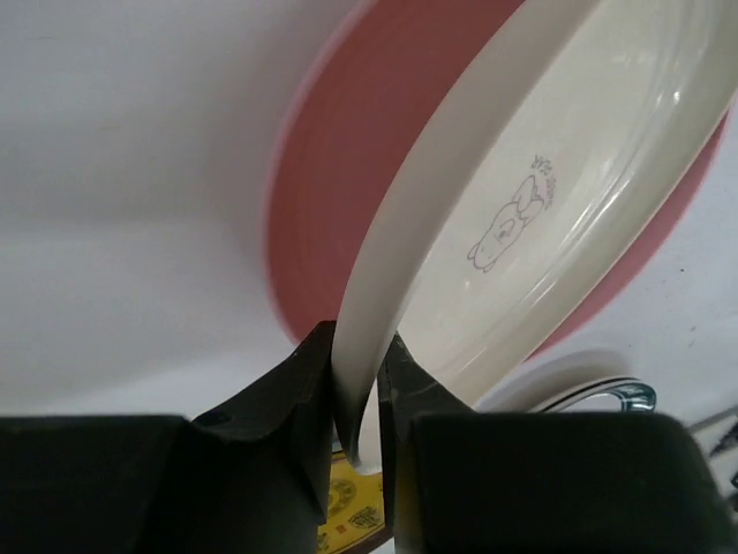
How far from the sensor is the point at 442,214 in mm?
86

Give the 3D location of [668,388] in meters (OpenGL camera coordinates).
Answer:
(0.282, -0.100, -0.425)

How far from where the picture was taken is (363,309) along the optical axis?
9.9 cm

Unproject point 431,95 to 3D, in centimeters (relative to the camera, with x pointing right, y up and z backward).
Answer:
(2.1, 6.5, -15.5)

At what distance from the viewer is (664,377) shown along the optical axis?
1.329 ft

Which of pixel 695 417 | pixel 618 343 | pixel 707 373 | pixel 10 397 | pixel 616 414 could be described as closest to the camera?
pixel 616 414

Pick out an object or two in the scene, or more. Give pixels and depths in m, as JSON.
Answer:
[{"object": "pink plate", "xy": [334, 173], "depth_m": 0.160}]

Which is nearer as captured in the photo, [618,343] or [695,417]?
[618,343]

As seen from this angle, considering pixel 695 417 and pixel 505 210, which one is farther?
pixel 695 417

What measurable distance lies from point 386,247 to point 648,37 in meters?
0.15

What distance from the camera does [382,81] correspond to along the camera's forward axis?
146 millimetres

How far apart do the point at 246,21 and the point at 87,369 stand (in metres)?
0.14

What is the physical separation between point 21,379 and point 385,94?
16.6cm

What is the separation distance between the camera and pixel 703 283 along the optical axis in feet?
1.05

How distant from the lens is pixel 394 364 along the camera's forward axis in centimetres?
10.5

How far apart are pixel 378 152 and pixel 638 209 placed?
0.14 meters

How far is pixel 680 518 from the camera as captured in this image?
29 mm

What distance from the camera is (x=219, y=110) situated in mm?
133
